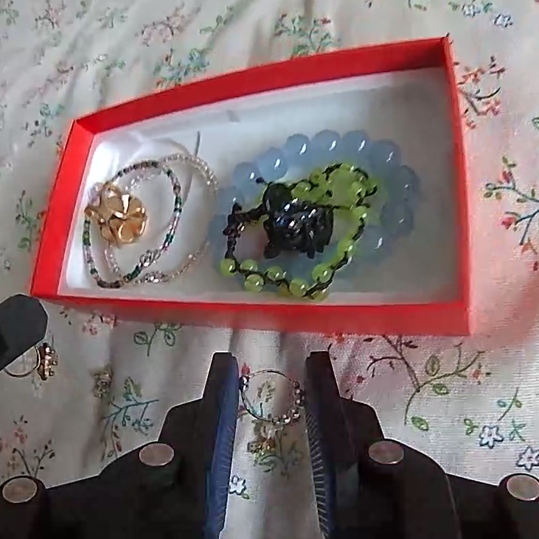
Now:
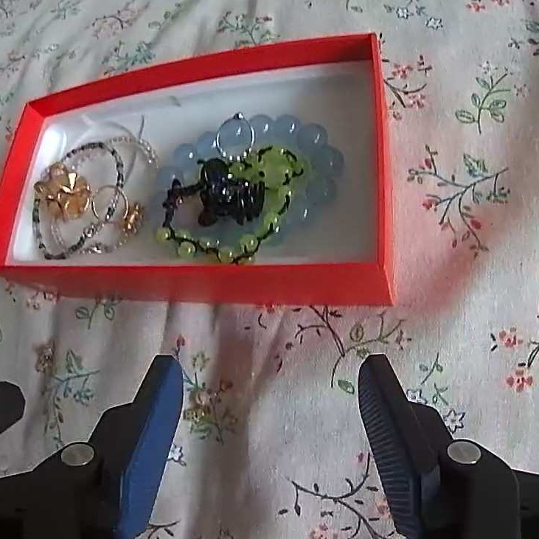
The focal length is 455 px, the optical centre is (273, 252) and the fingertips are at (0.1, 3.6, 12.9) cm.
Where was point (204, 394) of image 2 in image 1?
[270, 426]
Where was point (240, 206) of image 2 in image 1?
[309, 238]
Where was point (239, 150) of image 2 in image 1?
[304, 169]
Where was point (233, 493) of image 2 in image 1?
[297, 530]
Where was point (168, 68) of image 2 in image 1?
[224, 79]
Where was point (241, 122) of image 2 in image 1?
[306, 140]
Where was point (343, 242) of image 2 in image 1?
[423, 274]
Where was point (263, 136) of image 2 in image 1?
[330, 154]
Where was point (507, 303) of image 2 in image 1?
out of view
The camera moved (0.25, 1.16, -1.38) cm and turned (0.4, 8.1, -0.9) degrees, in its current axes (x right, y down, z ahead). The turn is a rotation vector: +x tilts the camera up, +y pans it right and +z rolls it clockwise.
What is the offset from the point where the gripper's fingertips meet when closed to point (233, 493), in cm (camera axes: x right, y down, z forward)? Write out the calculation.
In image 1: (297, 530)
Lens distortion: too large to triangulate
Depth by eye ≈ 16.8 cm
Right of the camera ≈ -1.7 cm
Down from the camera ≈ 9.9 cm
Offset = (right, down, depth) - fingertips = (-1.7, 9.9, 16.8) - (0.1, 3.6, 12.9) = (-1.8, 6.3, 3.9) cm
If I closed now, would that point be between the fingertips? no
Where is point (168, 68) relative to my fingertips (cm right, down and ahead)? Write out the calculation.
In image 1: (224, 79)
Lens distortion: too large to triangulate
Depth by eye ≈ 18.6 cm
Right of the camera ≈ -4.7 cm
Down from the camera ≈ -8.2 cm
Offset = (right, down, depth) - fingertips = (-4.7, -8.2, 18.6) - (0.1, 3.6, 12.9) = (-4.8, -11.8, 5.7) cm
If I closed now, would that point be between the fingertips? no
